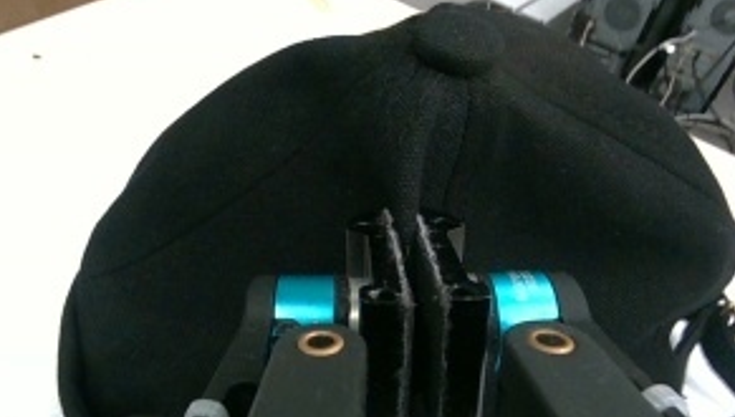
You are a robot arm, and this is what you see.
Say whether point (36, 130) sits closer to the lens than the black cap at pixel (513, 147) does. (Y/N)
N.
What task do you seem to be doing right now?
I seem to be gripping a black cap by its fabric, perhaps to pick it up or move it.
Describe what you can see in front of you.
A black cap with a fabric-covered button on its crown fills most of the view, resting on a white surface. My two gripper fingers, with black pads and bright blue metallic parts, are in front of it at the bottom. Some grey equipment and cables are visible in the top right corner.
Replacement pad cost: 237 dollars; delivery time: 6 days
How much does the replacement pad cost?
237 dollars
Tell me the distance between the camera and point (524, 79). Use mm.
I'd estimate 143 mm.
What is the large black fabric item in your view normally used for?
Wearing on the head
How far into the scene is point (150, 64), counting from the camera in mm?
I'd estimate 309 mm.
Check: the top button at pixel (455, 39) nearer than 90 mm to camera? (Y/N)
N.
